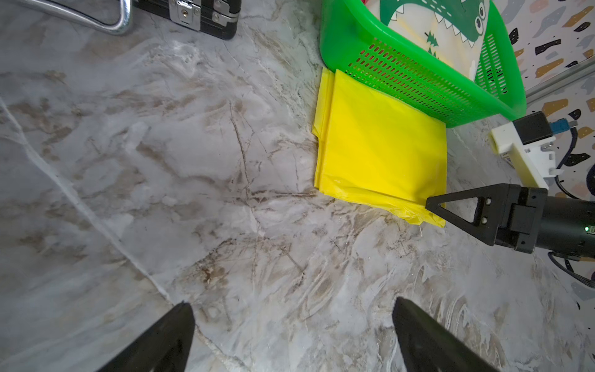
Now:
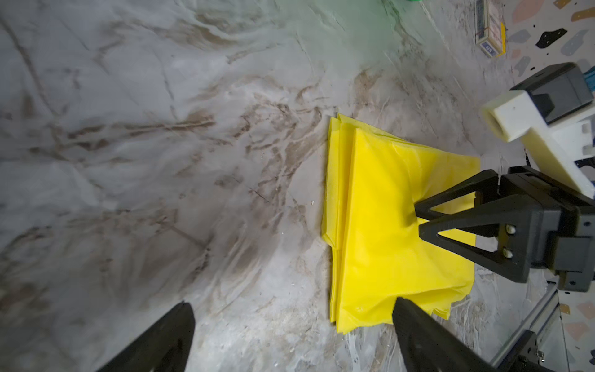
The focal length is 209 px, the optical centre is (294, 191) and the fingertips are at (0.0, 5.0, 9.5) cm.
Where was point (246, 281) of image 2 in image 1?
[322, 303]
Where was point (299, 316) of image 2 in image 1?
[354, 343]
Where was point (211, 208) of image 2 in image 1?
[308, 247]
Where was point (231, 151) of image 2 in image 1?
[323, 213]
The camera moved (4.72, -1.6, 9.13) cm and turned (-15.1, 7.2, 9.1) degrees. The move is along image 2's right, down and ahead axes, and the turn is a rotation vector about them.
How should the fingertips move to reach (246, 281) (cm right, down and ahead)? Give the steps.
Match in image 1: (322, 303)
Lens distortion: small
Corrected for the turn = (322, 303) rotated by (15.1, -7.2, -9.1) degrees = (306, 236)
Parallax in x = 306 - 246 = 60 px
Pixels from centre = 306 - 294 = 12 px
Depth = (focal length · move right - pixels from centre · move ahead) / parallax = (209 · 4.72 - 12 · 9.13) / 60 = (986.48 - 109.56) / 60 = 876.92 / 60 = 14.6 cm
Right of the camera ≈ -3.3 cm
Down from the camera ≈ 5.9 cm
Offset = (right, down, depth) - fingertips = (-3.3, 5.9, 14.6) - (0.0, 5.0, 9.5) = (-3.3, 0.9, 5.1) cm
Between the fingers? no
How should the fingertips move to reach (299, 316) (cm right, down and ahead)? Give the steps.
Match in image 1: (354, 343)
Lens distortion: small
Corrected for the turn = (354, 343) rotated by (15.1, -7.2, -9.1) degrees = (336, 261)
Parallax in y = 261 - 316 = -55 px
Pixels from centre = 261 - 191 = 70 px
Depth = (focal length · move down - pixels from centre · move ahead) / parallax = (209 · (-1.6) - 70 · 9.13) / (-55) = (-334.4 - 639.1) / (-55) = -973.5 / (-55) = 17.7 cm
Right of the camera ≈ 0.4 cm
Down from the camera ≈ 9.8 cm
Offset = (right, down, depth) - fingertips = (0.4, 9.8, 17.7) - (0.0, 5.0, 9.5) = (0.4, 4.8, 8.2) cm
Between the fingers? no
